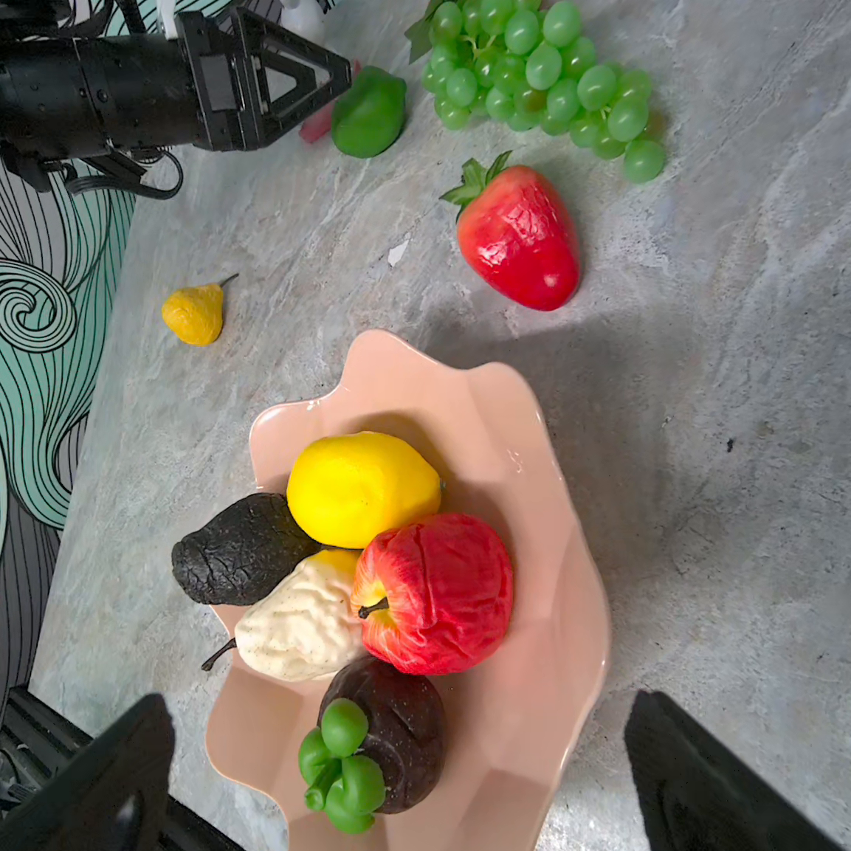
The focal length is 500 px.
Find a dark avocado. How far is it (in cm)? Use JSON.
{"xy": [247, 548], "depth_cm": 27.1}
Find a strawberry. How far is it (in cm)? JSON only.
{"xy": [518, 241], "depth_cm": 25.8}
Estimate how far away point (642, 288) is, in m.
0.25
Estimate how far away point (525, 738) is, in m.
0.21
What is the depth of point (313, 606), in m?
0.25
